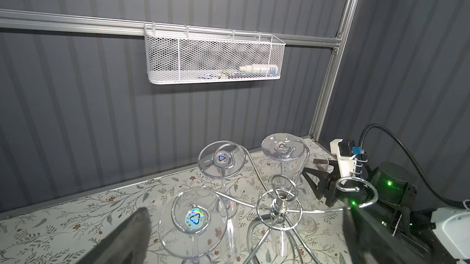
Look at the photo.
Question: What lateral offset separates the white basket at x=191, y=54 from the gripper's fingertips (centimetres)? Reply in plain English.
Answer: The left/right displacement of the white basket relative to the tool tip is 13.1 cm to the left.

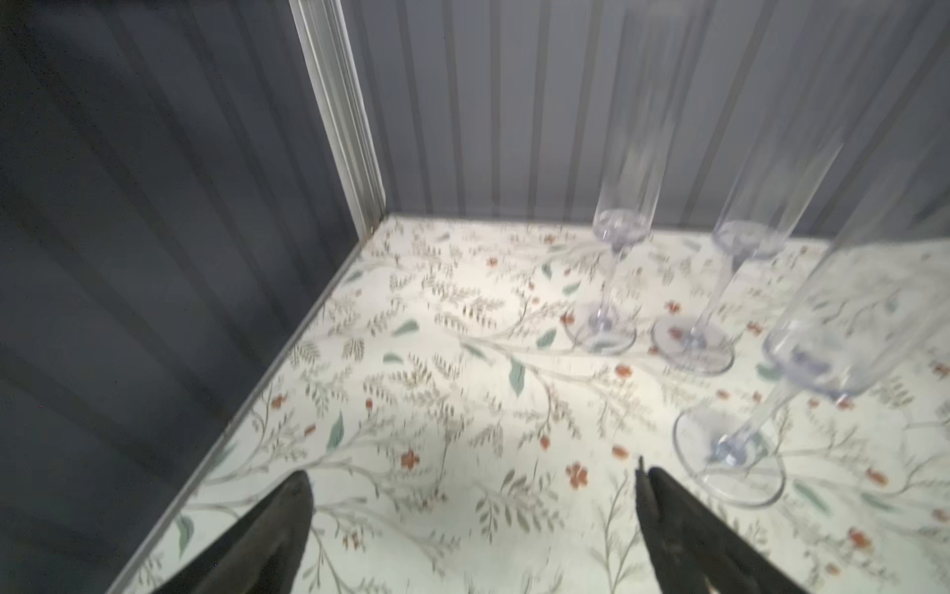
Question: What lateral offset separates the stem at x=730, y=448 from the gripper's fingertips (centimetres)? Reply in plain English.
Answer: The left/right displacement of the stem at x=730, y=448 relative to the tool tip is 19.8 cm to the right.

